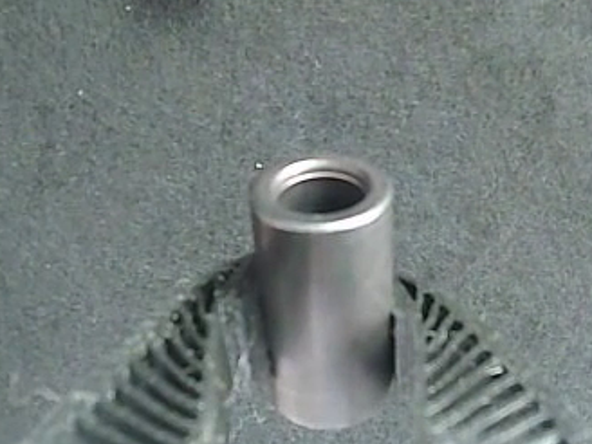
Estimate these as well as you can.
For this photo, is the spot at column 416, row 222 or the sleeve seen at column 323, row 262 closer to the camera? Answer: sleeve seen at column 323, row 262
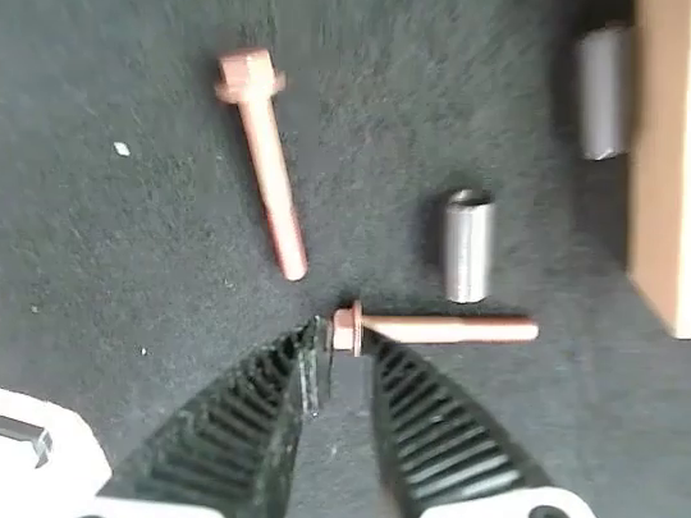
For this photo, is the spot at column 434, row 178 or the cardboard box seen at column 667, row 140 closer to the camera? Answer: cardboard box seen at column 667, row 140
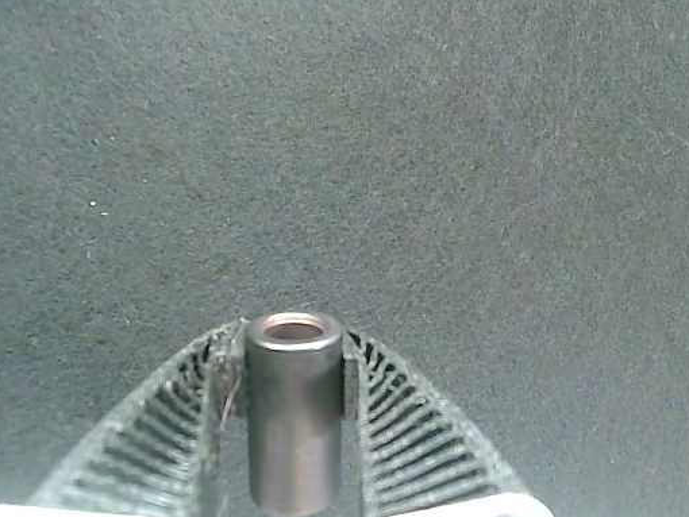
For this photo, is the spot at column 264, row 2 or the sleeve seen at column 293, row 435 closer to the camera? Answer: sleeve seen at column 293, row 435
